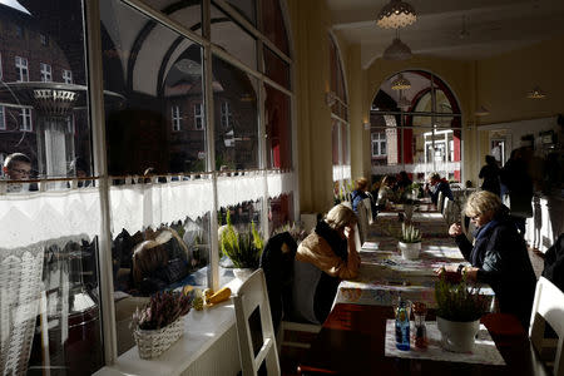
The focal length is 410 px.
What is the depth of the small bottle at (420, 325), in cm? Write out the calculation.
Opposite edges: (419, 302), (421, 349)
True size: about 18.3 cm
Apparent size = sqrt((421 - 419)^2 + (349 - 302)^2) = 47 px
Distance from the camera = focal length * true size / apparent size = 410 * 18.3 / 47 = 159.6 cm
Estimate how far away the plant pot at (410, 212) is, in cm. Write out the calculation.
Opposite edges: (409, 204), (408, 222)
True size: about 21.4 cm
Apparent size = sqrt((409 - 408)^2 + (222 - 204)^2) = 18 px
Distance from the camera = focal length * true size / apparent size = 410 * 21.4 / 18 = 487.4 cm
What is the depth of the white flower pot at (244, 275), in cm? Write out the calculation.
Opposite edges: (232, 270), (254, 271)
True size: about 16.5 cm
Apparent size = sqrt((254 - 232)^2 + (271 - 270)^2) = 22 px
Distance from the camera = focal length * true size / apparent size = 410 * 16.5 / 22 = 307.5 cm
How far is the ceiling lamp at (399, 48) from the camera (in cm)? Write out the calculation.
Opposite edges: (383, 53), (412, 53)
True size: about 37.5 cm
Apparent size = 412 - 383 = 29 px
Distance from the camera = focal length * true size / apparent size = 410 * 37.5 / 29 = 530.2 cm
